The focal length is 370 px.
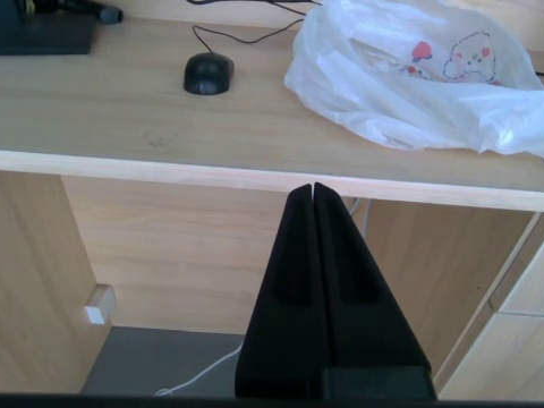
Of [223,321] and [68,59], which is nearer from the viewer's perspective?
[68,59]

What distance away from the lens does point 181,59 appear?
1.687 ft

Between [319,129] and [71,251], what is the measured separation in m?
0.854

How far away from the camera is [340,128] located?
0.355 m

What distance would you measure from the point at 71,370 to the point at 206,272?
447 millimetres

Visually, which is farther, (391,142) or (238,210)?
(238,210)

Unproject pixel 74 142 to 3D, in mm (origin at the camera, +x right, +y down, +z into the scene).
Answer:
(-165, -52, 313)

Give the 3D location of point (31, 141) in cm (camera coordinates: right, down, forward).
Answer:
(-20.0, -5.2, 31.2)

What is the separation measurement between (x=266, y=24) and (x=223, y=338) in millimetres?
943

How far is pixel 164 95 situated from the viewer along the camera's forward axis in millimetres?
407

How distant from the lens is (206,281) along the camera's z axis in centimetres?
108.3

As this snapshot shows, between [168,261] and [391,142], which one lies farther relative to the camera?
[168,261]

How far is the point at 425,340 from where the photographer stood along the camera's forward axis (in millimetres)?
507

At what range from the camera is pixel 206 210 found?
3.025 feet

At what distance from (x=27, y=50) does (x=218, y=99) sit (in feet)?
0.930

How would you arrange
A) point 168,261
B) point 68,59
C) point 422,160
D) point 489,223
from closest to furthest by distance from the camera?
point 422,160 < point 489,223 < point 68,59 < point 168,261

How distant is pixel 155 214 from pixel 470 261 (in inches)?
29.43

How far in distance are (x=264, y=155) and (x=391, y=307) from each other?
246mm

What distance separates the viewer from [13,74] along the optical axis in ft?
1.441

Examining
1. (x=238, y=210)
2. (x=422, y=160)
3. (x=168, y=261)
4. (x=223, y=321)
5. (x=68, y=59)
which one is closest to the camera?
(x=422, y=160)

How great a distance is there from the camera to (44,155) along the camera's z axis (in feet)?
0.973

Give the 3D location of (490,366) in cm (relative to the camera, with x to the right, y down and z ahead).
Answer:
(25.3, 18.8, 41.4)

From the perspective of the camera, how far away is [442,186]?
28.0cm
